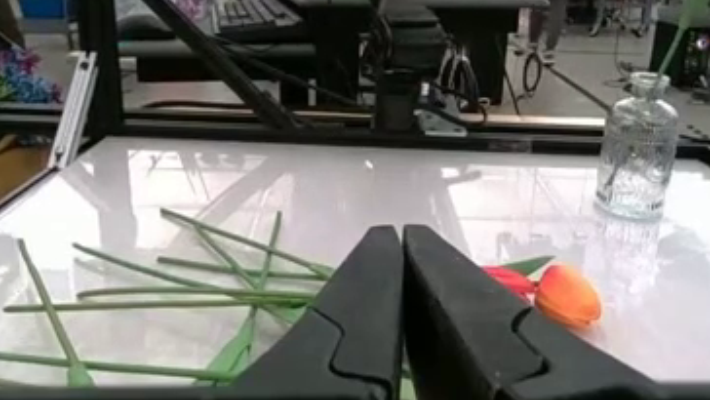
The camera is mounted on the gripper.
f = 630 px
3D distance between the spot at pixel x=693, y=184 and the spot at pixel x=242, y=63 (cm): 70
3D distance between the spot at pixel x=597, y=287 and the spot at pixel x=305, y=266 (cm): 22
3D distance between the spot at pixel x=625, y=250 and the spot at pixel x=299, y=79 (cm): 70
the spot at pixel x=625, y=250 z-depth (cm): 54
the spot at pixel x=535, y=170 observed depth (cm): 72
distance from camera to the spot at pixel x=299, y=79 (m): 1.10
